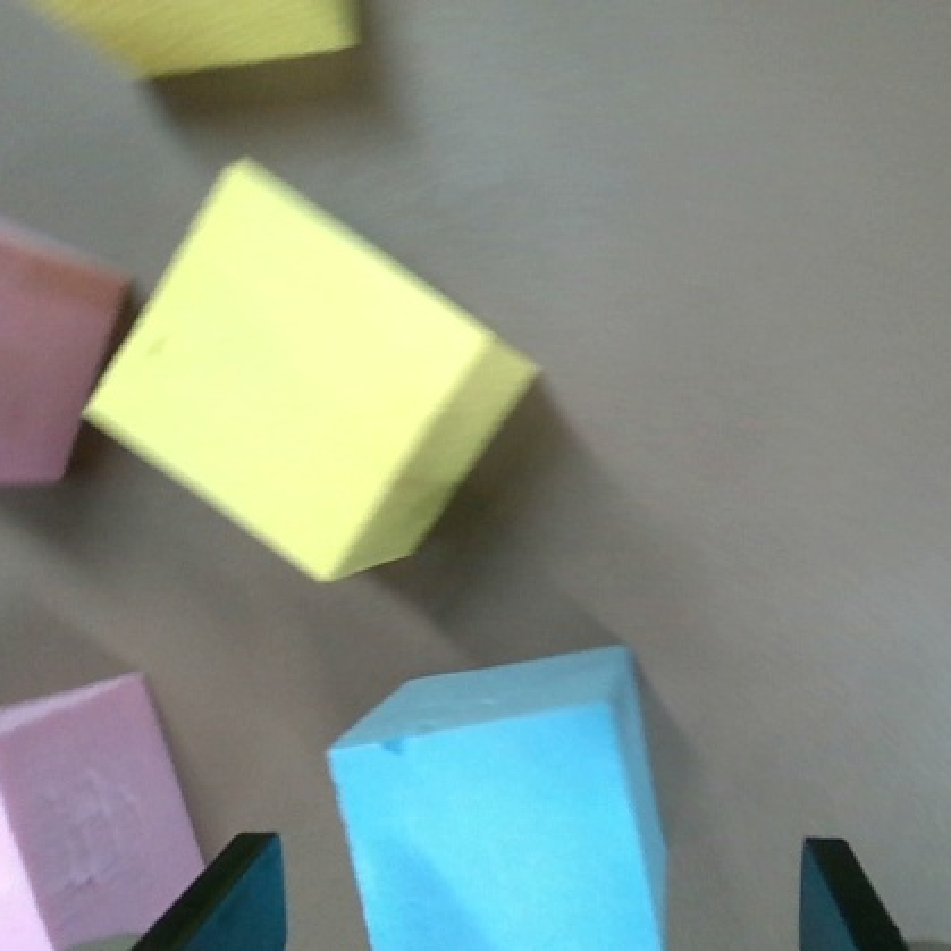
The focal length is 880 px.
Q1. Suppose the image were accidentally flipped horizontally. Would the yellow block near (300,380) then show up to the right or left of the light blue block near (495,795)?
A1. right

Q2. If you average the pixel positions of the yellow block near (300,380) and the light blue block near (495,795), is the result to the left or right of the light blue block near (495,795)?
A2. left

